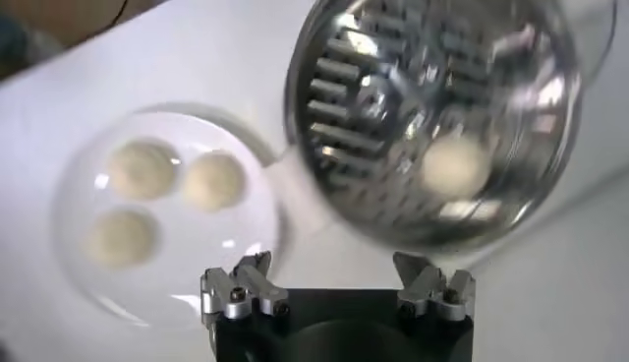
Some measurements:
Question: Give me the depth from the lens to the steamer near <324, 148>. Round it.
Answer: Approximately 14 inches

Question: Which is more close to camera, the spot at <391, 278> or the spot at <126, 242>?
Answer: The spot at <126, 242>

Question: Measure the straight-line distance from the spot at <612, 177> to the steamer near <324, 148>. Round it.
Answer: Approximately 24 inches

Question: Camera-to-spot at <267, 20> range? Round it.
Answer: Approximately 19 inches

